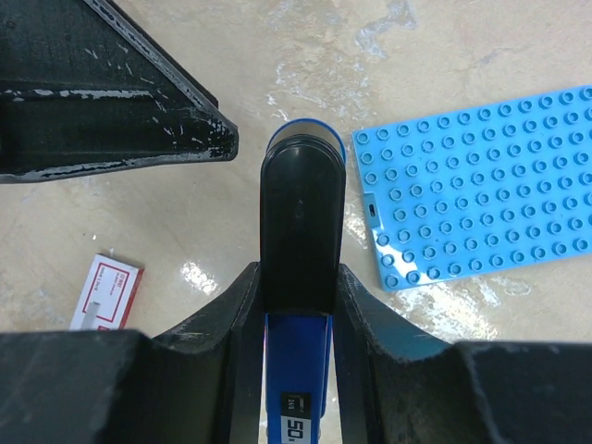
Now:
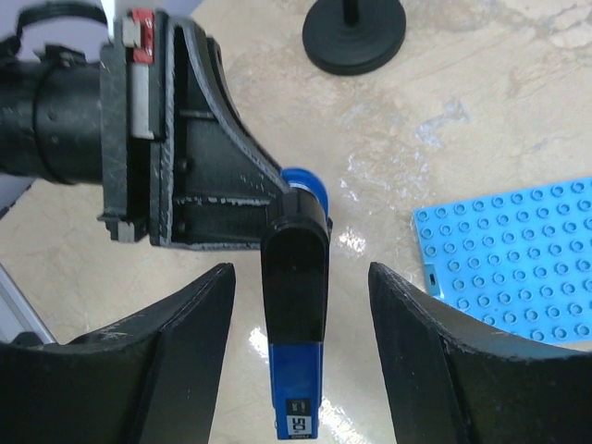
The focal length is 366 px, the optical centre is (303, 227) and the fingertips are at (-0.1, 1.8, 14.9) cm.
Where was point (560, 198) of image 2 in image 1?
[507, 118]
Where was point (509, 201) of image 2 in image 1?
[455, 121]
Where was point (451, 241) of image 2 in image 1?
[393, 167]
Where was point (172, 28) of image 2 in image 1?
out of view
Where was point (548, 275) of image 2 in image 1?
[490, 201]
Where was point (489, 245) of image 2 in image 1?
[433, 171]
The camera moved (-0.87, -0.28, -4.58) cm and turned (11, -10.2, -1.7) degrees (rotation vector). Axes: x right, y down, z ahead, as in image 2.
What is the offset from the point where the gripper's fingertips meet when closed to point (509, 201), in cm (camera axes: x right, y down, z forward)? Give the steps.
In image 1: (455, 121)
Lens distortion: small
Without the rotation = (455, 121) rotated by (-11, 10.2, 1.7) degrees = (533, 193)
Shift in x = 533 - 509 = 24 px
Pixels from centre = 533 - 303 = 230 px
Depth = (focal length · move right - pixels from centre · move ahead) / shift = (366 · (-0.87) - 230 · (-4.58)) / 24 = (-318.42 - (-1053.4)) / 24 = 734.98 / 24 = 30.6 cm
Right of the camera ≈ 17.5 cm
Down from the camera ≈ -2.2 cm
Offset = (right, down, depth) - fingertips = (17.5, -2.2, 30.6) - (-0.1, 1.8, 14.9) = (17.6, -4.0, 15.7) cm
Between the fingers? no
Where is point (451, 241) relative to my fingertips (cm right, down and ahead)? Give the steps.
In image 1: (393, 167)
Lens distortion: small
Without the rotation = (393, 167) rotated by (-11, 10.2, 1.7) degrees = (465, 240)
Shift in x = 465 - 451 = 14 px
Pixels from centre = 465 - 303 = 162 px
Depth = (focal length · move right - pixels from centre · move ahead) / shift = (366 · (-0.87) - 162 · (-4.58)) / 14 = (-318.42 - (-741.96)) / 14 = 423.54 / 14 = 30.3 cm
Right of the camera ≈ 12.4 cm
Down from the camera ≈ 1.2 cm
Offset = (right, down, depth) - fingertips = (12.4, 1.2, 30.3) - (-0.1, 1.8, 14.9) = (12.5, -0.6, 15.4) cm
Between the fingers? no
